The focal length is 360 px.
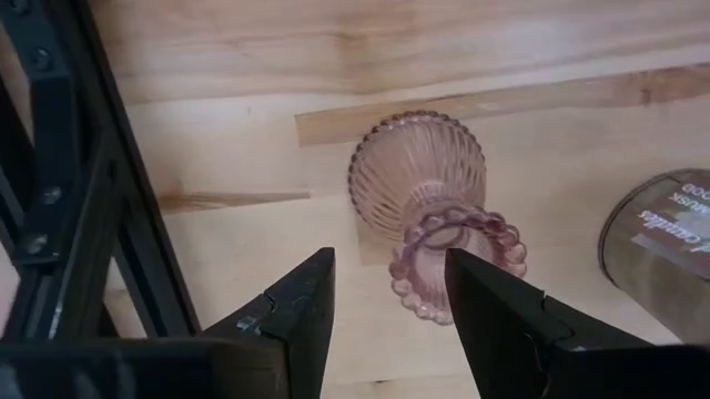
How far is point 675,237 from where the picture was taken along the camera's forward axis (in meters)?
0.143

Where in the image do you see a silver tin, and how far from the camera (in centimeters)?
(666, 244), 14.4 centimeters

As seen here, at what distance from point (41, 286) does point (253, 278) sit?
0.298 feet

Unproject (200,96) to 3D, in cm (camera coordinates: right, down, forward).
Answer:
(-7.4, -5.0, 16.7)

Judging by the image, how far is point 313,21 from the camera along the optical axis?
158 mm

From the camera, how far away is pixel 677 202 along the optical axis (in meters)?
0.154

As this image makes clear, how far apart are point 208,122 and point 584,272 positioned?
8.41 inches

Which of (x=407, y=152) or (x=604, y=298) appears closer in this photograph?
(x=407, y=152)

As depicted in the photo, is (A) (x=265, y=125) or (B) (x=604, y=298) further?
(B) (x=604, y=298)

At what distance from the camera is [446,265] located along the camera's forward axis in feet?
0.334

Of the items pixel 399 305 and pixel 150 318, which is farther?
pixel 399 305

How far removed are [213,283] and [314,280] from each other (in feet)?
0.458

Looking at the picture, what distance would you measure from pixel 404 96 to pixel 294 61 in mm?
53

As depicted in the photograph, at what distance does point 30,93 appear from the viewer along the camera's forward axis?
0.136m

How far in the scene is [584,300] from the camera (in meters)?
0.204

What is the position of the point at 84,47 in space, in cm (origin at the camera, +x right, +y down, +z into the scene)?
(-11.1, -6.4, 14.4)

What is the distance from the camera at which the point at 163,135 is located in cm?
17.1

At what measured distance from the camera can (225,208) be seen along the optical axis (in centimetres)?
18.3
